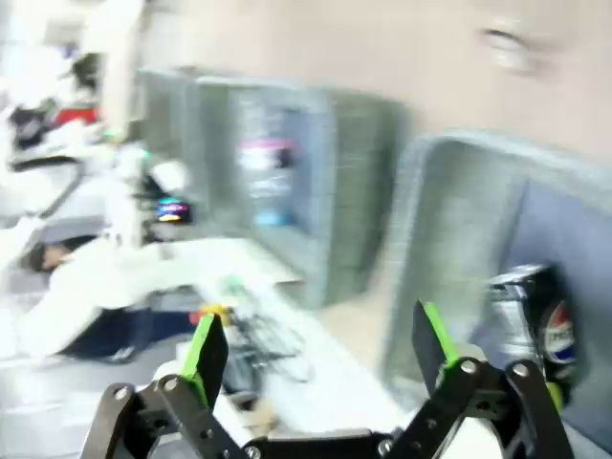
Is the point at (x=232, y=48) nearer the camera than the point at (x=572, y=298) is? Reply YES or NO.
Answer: NO.
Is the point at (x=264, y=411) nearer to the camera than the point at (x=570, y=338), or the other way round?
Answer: point at (x=570, y=338)
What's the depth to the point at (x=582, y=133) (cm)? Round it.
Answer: 19
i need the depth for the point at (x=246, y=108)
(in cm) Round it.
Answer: 49
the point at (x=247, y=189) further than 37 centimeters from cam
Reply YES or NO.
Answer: YES.
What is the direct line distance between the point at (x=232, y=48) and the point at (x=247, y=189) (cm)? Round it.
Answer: 28
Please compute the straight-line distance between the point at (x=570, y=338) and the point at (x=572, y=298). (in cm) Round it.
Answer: 3
